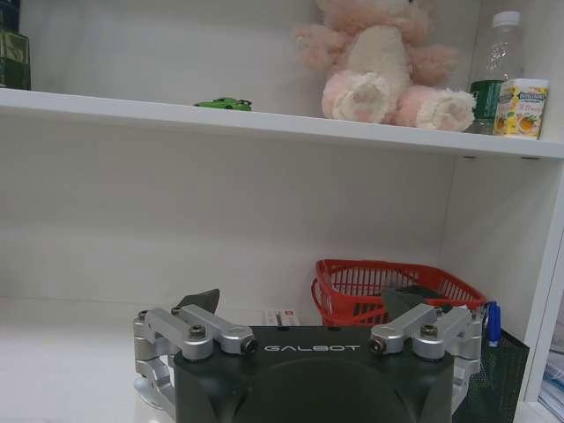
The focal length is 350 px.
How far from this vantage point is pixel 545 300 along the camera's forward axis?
0.448 meters

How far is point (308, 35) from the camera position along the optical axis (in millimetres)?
495

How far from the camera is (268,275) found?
0.664 m

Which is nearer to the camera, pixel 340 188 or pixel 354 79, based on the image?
pixel 354 79

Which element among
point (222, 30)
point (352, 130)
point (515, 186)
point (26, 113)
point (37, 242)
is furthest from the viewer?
point (37, 242)

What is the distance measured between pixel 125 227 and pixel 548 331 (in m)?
0.674

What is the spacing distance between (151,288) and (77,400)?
0.848 ft

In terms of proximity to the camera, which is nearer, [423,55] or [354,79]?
[354,79]

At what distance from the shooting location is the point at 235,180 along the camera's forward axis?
2.062 feet

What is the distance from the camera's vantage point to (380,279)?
2.204ft

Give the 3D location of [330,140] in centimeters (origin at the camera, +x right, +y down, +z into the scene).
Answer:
(6.5, -10.2, 47.0)

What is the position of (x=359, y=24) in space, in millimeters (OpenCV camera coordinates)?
(113, -282, 506)

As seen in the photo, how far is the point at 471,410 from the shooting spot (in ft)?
1.329

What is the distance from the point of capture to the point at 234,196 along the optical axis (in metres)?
0.634

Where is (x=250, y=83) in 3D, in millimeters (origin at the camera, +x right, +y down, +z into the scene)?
(-56, -232, 603)

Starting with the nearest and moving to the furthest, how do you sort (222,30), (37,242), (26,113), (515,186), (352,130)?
1. (352,130)
2. (26,113)
3. (515,186)
4. (222,30)
5. (37,242)

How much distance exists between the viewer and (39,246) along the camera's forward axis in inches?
24.75

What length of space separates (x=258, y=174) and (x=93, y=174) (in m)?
0.291

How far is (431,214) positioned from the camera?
0.668 m

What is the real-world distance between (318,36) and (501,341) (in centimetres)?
47.5

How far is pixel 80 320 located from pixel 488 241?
26.82 inches

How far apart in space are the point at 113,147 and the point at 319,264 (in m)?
0.417

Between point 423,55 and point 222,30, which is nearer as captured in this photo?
point 423,55
